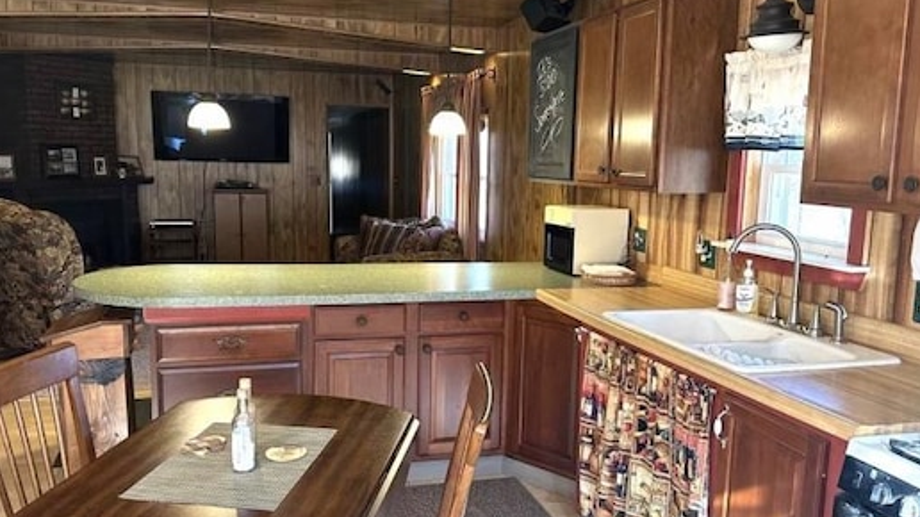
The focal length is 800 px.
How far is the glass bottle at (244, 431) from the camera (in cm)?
180.4
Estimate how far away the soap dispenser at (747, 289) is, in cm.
292.0
